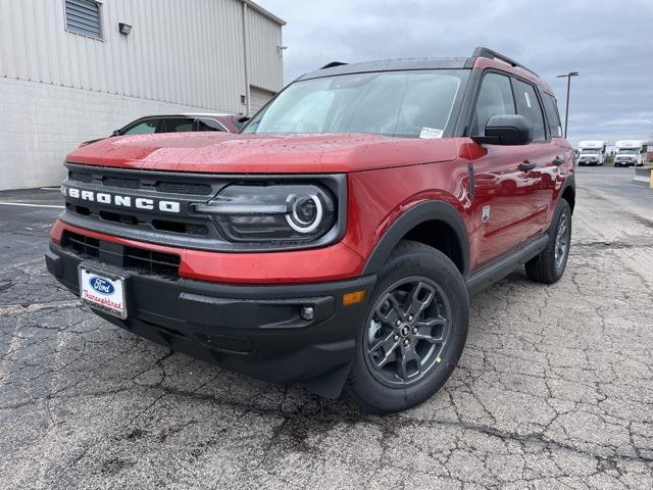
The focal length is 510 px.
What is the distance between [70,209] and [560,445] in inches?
101

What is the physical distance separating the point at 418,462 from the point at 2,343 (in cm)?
266

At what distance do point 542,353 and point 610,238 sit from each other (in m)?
4.93

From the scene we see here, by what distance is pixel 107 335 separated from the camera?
3.32 meters

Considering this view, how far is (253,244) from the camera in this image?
1.91m

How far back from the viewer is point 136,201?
2102 mm

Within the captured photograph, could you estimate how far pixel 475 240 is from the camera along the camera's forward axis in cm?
287

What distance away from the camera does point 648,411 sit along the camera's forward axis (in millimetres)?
2469

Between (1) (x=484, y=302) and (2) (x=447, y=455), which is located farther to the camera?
(1) (x=484, y=302)

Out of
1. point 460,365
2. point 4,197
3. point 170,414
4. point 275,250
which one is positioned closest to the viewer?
point 275,250

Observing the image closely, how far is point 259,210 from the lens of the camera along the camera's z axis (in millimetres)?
1876

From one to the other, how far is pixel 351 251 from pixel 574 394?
5.14 feet

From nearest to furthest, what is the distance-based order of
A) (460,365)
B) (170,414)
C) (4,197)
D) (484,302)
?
(170,414) < (460,365) < (484,302) < (4,197)

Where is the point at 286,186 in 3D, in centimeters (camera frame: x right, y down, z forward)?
(-15, -22, 190)

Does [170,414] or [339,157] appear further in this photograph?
[170,414]

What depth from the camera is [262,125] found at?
139 inches

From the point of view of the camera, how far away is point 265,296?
1845 mm

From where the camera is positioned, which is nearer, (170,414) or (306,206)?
(306,206)

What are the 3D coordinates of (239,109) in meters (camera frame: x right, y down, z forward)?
(-3.37, -5.22, 19.77)

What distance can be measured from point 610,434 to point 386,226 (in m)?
1.38

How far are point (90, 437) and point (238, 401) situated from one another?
2.19ft

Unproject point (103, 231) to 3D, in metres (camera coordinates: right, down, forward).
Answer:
(-0.98, -0.06, 2.25)

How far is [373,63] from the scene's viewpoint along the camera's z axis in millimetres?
3566
